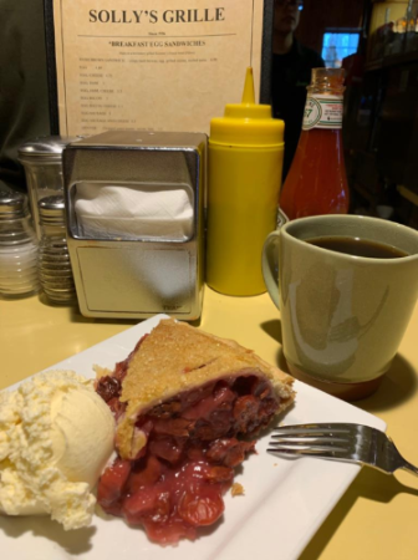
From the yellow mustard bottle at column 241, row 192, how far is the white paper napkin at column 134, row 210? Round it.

I get 4 inches.

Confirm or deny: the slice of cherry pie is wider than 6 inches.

no

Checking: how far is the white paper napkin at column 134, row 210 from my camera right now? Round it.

Looks like 21 inches.

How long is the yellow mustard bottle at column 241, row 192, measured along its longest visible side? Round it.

About 8 inches, I think.

